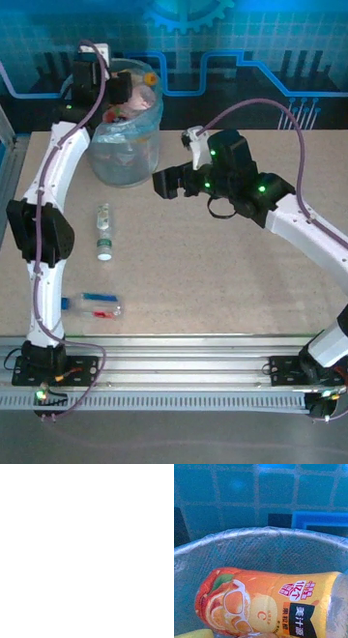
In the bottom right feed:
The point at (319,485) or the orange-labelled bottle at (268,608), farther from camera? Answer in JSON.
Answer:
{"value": "point at (319,485)"}
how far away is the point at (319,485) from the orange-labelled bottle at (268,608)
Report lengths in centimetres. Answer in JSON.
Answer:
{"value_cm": 12.4}
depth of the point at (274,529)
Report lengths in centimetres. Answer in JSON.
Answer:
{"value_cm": 20.6}
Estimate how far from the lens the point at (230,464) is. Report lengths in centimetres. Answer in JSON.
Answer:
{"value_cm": 18.8}
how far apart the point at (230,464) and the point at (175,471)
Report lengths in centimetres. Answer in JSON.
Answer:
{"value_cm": 5.0}
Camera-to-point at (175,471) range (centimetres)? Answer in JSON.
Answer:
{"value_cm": 19.4}
